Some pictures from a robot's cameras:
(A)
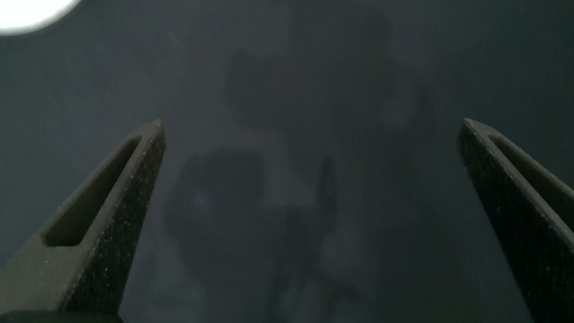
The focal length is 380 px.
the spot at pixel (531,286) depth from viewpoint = 9 cm
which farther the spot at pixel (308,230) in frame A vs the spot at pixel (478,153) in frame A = the spot at pixel (308,230) in frame A
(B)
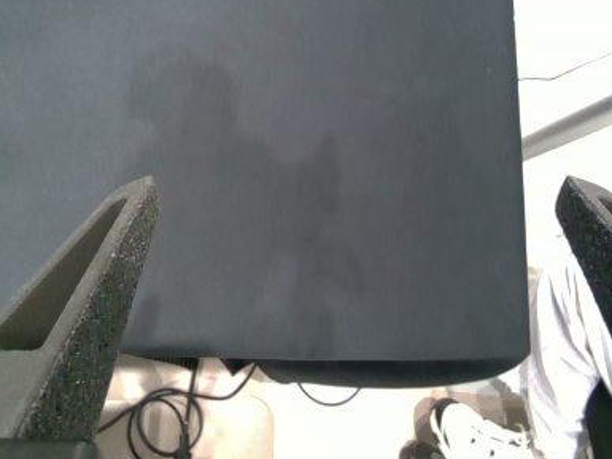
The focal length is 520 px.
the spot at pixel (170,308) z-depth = 29 cm
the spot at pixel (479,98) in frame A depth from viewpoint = 32 cm
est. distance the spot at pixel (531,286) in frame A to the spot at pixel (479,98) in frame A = 26 cm
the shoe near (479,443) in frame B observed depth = 101 cm
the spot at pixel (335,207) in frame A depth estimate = 31 cm
